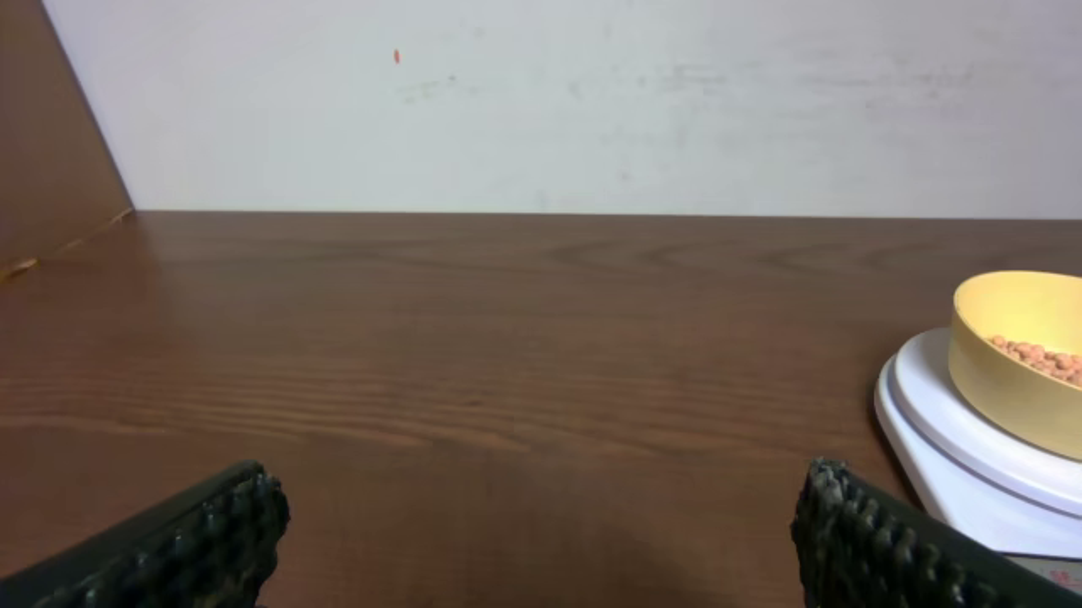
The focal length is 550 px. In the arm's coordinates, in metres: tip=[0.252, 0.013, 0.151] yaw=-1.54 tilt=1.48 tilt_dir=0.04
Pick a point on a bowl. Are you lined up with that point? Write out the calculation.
Bowl: at (1020, 306)
Going straight down, the gripper lands: below the image
Error right in the image: about 0.274 m
Error up in the image: about 0.207 m
Image right, in the arm's axes = (cos(yaw), sin(yaw)) = (cos(-1.54), sin(-1.54)) = (0.031, -1.000)
Image up, in the arm's axes = (-sin(yaw), cos(yaw)) = (1.000, 0.031)
Move = error right * image right + error up * image up = 0.274 * (0.031, -1.000) + 0.207 * (1.000, 0.031) = (0.215, -0.268) m
Target = tip + move = (0.252, 0.013) + (0.215, -0.268) = (0.467, -0.255) m
Length of the move = sqrt(0.215^2 + (-0.268)^2) = 0.344 m
Lined up (within 0.02 m)? 0.344 >= 0.02, so no
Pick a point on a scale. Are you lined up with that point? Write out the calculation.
Scale: at (998, 487)
Going straight down, the gripper lands: below the image
Error right in the image: about 0.217 m
Error up in the image: about 0.115 m
Image right, in the arm's axes = (cos(yaw), sin(yaw)) = (cos(-1.54), sin(-1.54)) = (0.031, -1.000)
Image up, in the arm's axes = (-sin(yaw), cos(yaw)) = (1.000, 0.031)
Move = error right * image right + error up * image up = 0.217 * (0.031, -1.000) + 0.115 * (1.000, 0.031) = (0.122, -0.213) m
Target = tip + move = (0.252, 0.013) + (0.122, -0.213) = (0.374, -0.200) m
Length of the move = sqrt(0.122^2 + (-0.213)^2) = 0.245 m
Lined up (within 0.02 m)? 0.245 >= 0.02, so no
